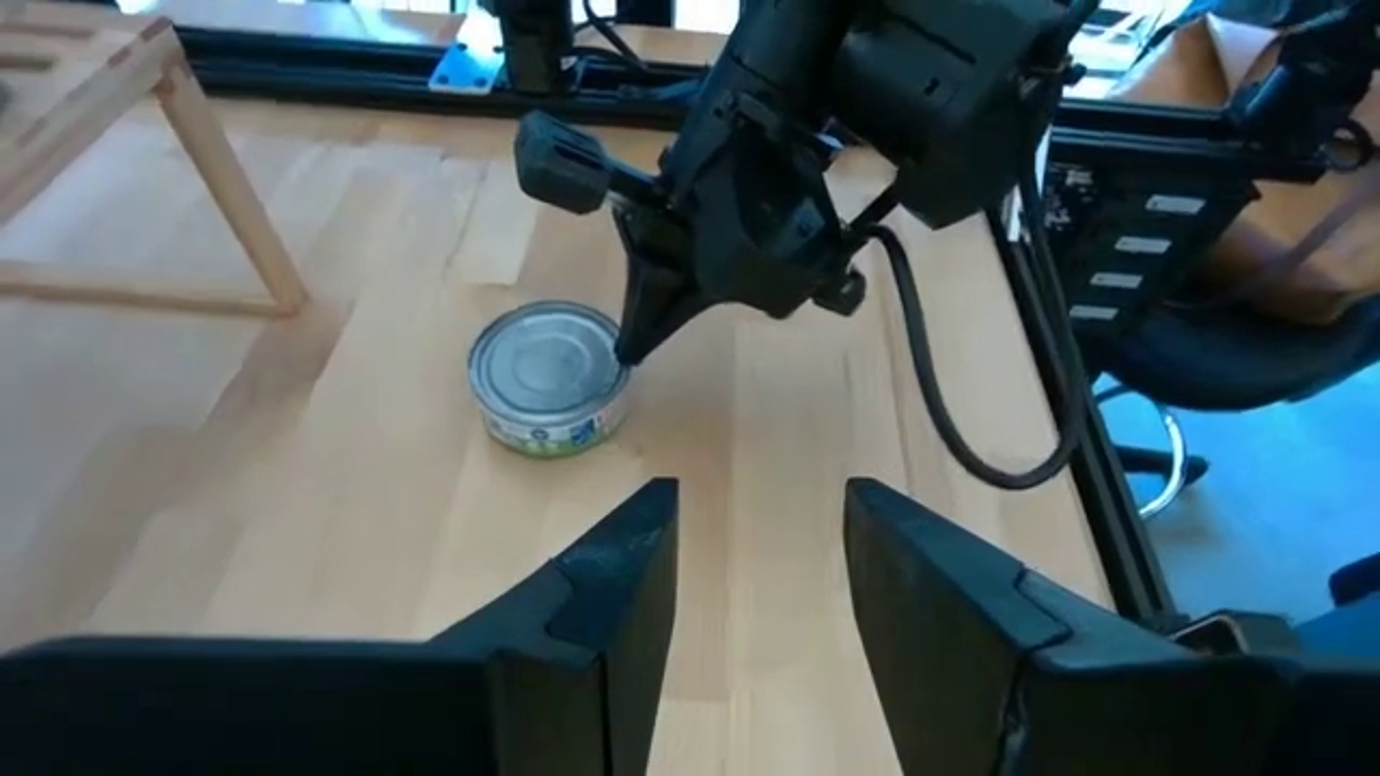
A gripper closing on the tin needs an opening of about 7.2 centimeters.
